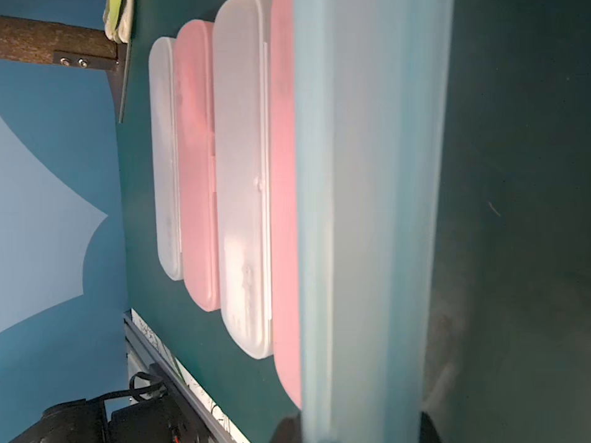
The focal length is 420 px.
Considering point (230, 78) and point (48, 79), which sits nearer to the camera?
point (230, 78)

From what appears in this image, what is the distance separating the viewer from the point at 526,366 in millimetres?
135

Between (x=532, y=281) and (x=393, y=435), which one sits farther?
(x=532, y=281)

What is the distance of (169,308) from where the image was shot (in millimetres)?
507

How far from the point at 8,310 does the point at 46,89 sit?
0.322 m

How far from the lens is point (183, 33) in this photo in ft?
1.119

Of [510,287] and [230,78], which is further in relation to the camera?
[230,78]

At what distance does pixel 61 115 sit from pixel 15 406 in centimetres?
43.5

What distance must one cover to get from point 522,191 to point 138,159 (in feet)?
1.750

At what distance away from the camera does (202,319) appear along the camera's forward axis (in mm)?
409

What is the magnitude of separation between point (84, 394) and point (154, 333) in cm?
28.3

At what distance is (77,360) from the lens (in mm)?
757

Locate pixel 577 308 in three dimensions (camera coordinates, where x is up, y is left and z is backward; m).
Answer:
(-0.025, -0.086, -0.120)

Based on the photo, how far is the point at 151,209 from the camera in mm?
541

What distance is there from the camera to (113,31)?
22.41 inches

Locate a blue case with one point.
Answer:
(373, 143)

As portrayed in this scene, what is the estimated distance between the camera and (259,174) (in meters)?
0.252

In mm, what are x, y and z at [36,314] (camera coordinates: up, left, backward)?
(-134, 405, -715)
